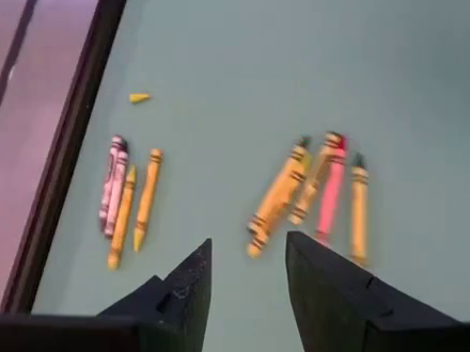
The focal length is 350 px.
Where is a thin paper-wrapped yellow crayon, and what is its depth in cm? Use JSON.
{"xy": [332, 138], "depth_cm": 27.3}
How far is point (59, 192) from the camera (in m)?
0.332
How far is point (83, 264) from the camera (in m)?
0.312
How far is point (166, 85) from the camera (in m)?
0.338
